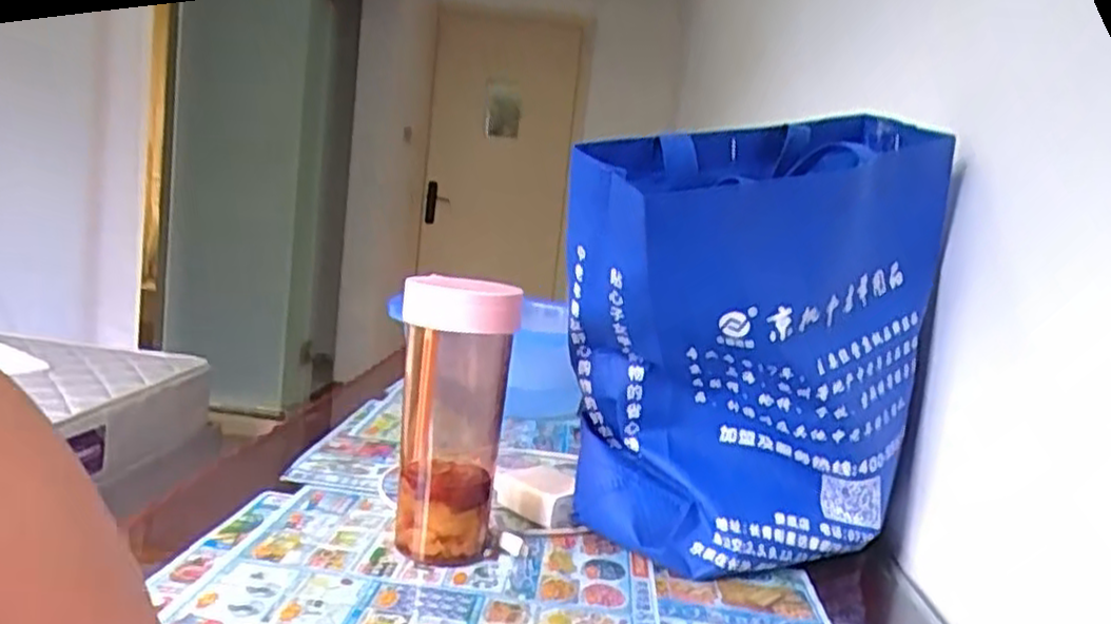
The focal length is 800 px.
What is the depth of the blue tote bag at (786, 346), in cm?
61.4
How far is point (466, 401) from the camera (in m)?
0.53
